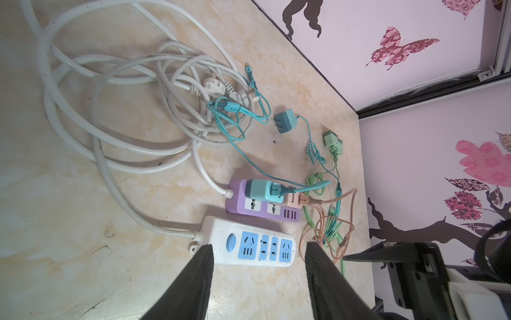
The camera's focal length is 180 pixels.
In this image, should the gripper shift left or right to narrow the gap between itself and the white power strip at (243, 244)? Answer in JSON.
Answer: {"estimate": "left"}
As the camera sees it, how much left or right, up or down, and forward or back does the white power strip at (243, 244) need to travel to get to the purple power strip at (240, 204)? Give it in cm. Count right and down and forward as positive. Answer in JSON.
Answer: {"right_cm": -0.5, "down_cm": -5.4, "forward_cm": 0.4}
